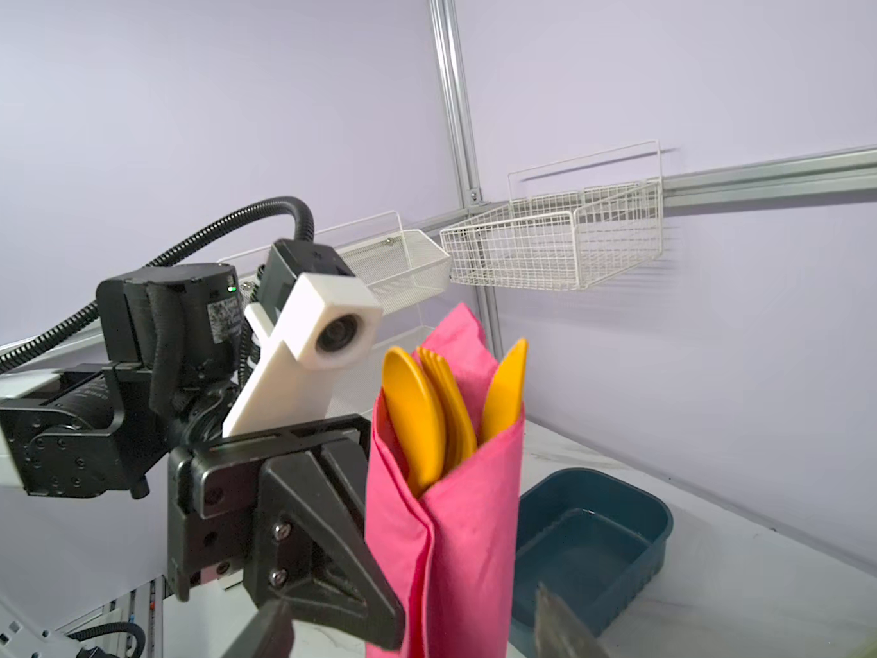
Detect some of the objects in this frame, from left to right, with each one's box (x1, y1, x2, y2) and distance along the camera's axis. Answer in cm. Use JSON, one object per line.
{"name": "yellow plastic cutlery", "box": [382, 347, 445, 498], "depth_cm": 13.9}
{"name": "yellow plastic cutlery", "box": [417, 347, 477, 475], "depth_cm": 13.5}
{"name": "yellow plastic cutlery", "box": [479, 338, 528, 444], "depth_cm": 13.1}

